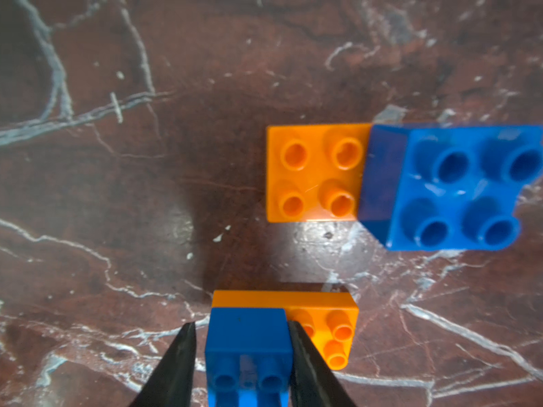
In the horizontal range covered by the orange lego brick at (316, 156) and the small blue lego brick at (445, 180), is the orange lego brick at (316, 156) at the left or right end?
left

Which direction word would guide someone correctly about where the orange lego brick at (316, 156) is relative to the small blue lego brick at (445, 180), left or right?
left

